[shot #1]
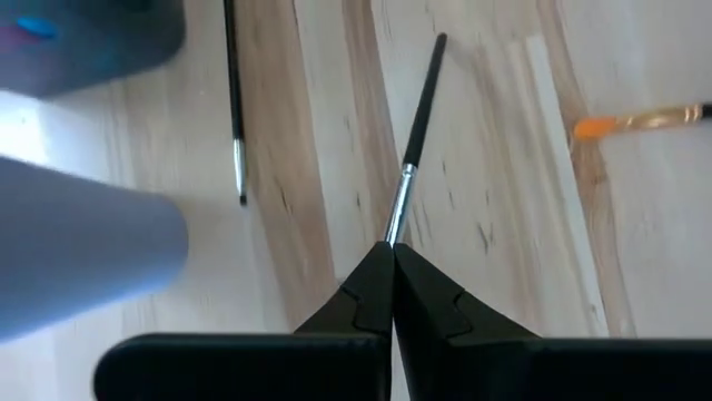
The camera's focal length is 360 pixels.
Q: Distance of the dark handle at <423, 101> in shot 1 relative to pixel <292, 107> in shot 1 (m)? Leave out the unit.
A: 0.074
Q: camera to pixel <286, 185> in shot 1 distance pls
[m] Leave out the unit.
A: 0.206
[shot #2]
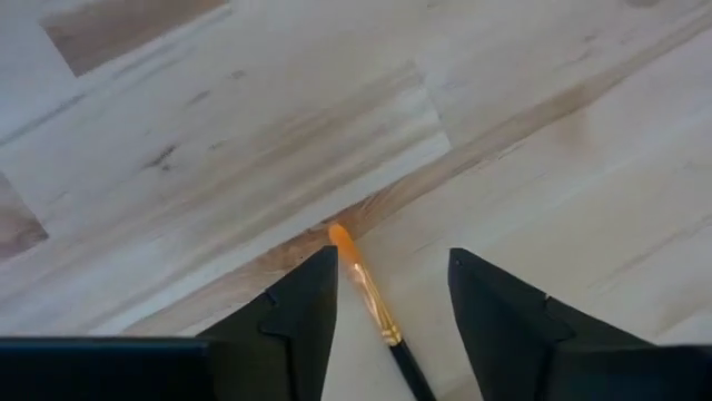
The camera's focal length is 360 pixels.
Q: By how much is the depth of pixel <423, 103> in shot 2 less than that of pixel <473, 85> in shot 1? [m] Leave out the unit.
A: 0.051
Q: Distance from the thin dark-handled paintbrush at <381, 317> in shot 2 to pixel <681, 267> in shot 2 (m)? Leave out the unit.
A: 0.153
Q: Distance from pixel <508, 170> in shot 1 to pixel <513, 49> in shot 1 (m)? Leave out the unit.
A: 0.066
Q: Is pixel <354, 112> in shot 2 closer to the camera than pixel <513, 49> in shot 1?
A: Yes
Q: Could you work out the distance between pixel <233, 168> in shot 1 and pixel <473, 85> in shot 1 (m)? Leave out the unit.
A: 0.143
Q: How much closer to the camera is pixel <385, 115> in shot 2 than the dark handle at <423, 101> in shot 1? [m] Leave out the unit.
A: 0.055
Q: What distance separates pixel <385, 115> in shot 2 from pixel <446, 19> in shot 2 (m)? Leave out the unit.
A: 0.045
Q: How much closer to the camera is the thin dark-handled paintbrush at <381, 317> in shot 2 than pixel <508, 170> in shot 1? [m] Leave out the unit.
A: 0.037
